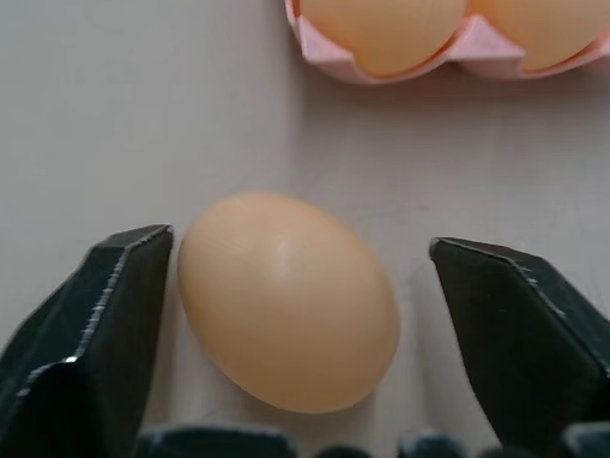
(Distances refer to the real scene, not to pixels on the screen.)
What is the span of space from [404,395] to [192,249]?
0.054 metres

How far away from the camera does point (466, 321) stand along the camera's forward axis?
0.091m

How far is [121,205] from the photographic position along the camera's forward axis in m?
0.108

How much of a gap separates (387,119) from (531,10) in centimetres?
4.3

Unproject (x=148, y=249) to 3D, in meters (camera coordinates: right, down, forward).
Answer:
(-0.028, 0.004, 0.083)

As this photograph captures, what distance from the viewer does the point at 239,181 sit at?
11.8 cm

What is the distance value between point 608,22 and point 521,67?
0.022 meters

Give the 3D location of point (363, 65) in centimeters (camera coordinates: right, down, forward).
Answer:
(1.4, -4.0, 11.5)

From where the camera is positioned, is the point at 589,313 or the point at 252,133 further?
the point at 252,133

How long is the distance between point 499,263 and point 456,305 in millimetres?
19

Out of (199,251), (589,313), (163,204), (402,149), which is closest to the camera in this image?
(589,313)

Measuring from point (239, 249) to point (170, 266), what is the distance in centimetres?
2.7

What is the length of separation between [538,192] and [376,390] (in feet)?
0.239

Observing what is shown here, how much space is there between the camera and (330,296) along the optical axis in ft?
0.274

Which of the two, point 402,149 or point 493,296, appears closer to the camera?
point 493,296

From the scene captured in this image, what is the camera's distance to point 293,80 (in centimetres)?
13.3

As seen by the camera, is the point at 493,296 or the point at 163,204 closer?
the point at 493,296

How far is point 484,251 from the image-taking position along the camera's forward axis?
85mm

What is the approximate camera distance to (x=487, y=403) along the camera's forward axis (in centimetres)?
8.3

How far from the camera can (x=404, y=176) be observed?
0.420ft

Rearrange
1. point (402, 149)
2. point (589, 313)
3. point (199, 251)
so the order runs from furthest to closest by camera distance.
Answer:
point (402, 149) → point (199, 251) → point (589, 313)

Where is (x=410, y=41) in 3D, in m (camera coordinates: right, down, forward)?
(0.024, -0.044, 0.110)

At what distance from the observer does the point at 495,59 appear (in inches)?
4.84
